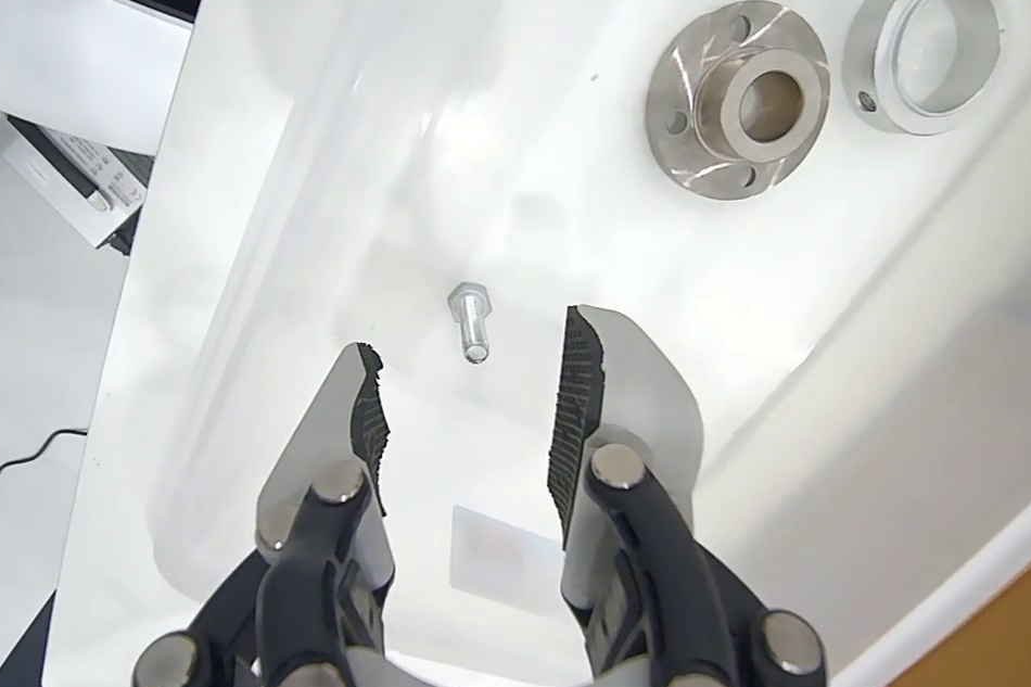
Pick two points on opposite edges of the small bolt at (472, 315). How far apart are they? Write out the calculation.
True size ~ 2.7 cm
Edges: (463, 283), (485, 359)
Size in pixels = sqrt((485 - 463)**2 + (359 - 283)**2) = 79 px
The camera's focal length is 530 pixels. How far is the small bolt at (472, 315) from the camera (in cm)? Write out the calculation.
Distance = focal length * true size / size in pixels = 530 * 2.7 / 79 = 18.1 cm
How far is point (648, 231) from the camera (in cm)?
18.0
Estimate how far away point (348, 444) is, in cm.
9.6
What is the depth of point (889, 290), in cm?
19.9
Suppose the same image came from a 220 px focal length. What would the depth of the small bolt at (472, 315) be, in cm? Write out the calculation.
Distance = focal length * true size / size in pixels = 220 * 2.7 / 79 = 7.5 cm
